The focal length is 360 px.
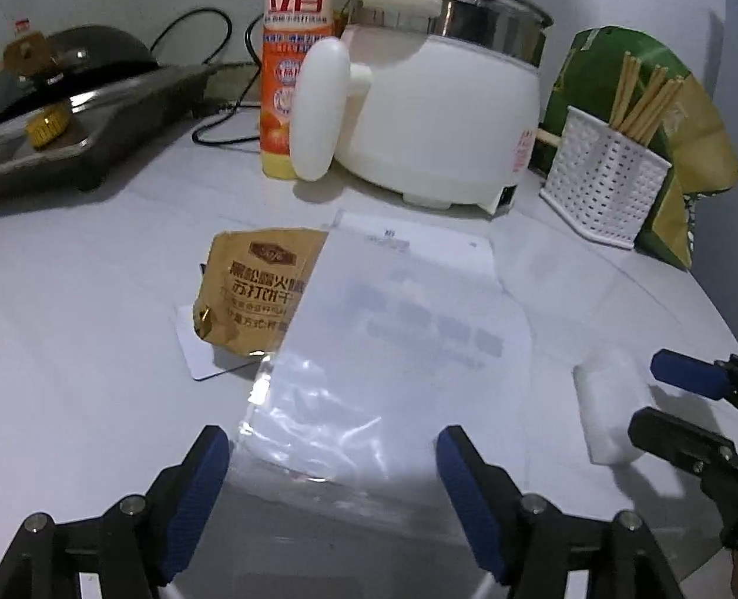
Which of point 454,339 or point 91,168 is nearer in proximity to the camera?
point 454,339

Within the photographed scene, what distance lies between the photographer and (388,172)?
0.258 m

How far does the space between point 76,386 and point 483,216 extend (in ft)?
1.013

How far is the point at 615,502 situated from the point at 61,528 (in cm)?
20.7

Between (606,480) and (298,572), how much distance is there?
0.142 meters

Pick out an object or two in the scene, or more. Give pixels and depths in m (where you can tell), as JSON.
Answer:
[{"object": "green bag", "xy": [689, 141]}, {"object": "yellow detergent bottle", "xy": [298, 54], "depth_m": 0.216}, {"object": "white electric cooker", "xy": [442, 111], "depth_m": 0.217}, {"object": "small white card", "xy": [200, 353], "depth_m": 0.148}, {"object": "crumpled brown snack wrapper", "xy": [260, 288], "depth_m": 0.138}, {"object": "dark wok", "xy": [71, 71]}]

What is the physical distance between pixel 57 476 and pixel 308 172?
9.16 inches

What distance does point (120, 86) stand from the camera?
271 millimetres

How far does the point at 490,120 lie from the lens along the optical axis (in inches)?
8.68

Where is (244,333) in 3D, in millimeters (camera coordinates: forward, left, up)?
(126, 46, -12)

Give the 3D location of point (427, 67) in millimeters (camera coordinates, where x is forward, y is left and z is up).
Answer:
(200, -42, 153)

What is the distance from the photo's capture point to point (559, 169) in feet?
1.102

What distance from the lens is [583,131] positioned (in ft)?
0.948

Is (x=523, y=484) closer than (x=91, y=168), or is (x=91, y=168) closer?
(x=523, y=484)

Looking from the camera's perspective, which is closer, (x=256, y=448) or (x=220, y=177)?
(x=256, y=448)

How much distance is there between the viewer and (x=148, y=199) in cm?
24.9

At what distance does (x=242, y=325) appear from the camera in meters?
0.128

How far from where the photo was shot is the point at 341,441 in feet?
0.367
